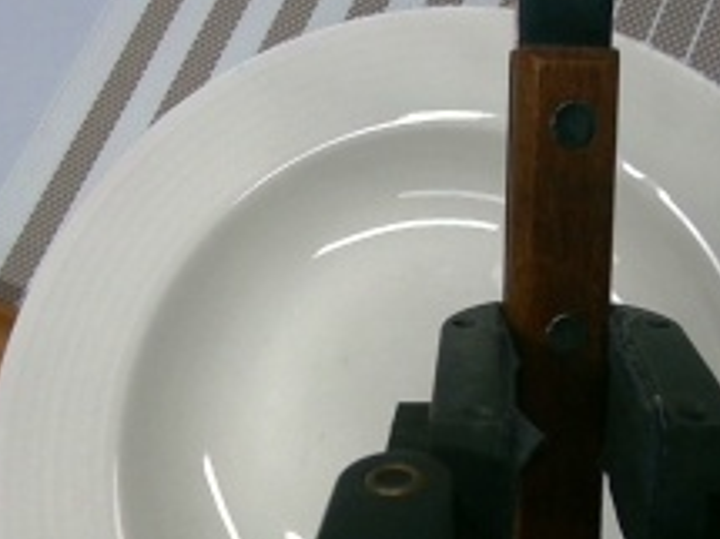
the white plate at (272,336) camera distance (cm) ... 20.5
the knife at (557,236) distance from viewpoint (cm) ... 8.7
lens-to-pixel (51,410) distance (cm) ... 19.2
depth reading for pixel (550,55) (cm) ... 8.6
